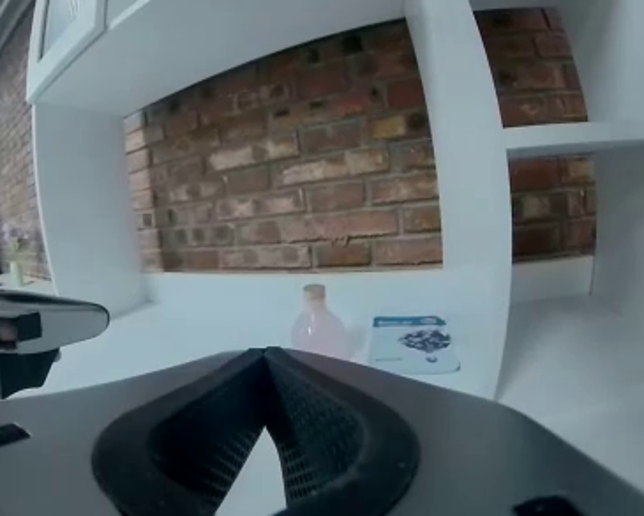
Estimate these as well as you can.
Operator: Tell me the distance from the camera to the spot at (x=143, y=184).
Robot: roughly 62.4 centimeters
Operator: Range to the spot at (x=351, y=7)?
Robot: roughly 30.0 centimeters
Operator: Depth estimate for the cork at (x=314, y=292), please.
Robot: roughly 35.8 centimeters
Operator: how much further back is the blue packet at (x=413, y=340) compared to the spot at (x=463, y=375)
Robot: roughly 8.8 centimeters
Operator: Which one is deeper in the image, the spot at (x=373, y=320) or the spot at (x=60, y=317)?
Robot: the spot at (x=373, y=320)
Operator: What is the depth value of the spot at (x=343, y=136)?
Robot: roughly 48.1 centimeters
Operator: how far away is the spot at (x=43, y=350) from the camera in this shot
Robot: roughly 12.7 centimeters
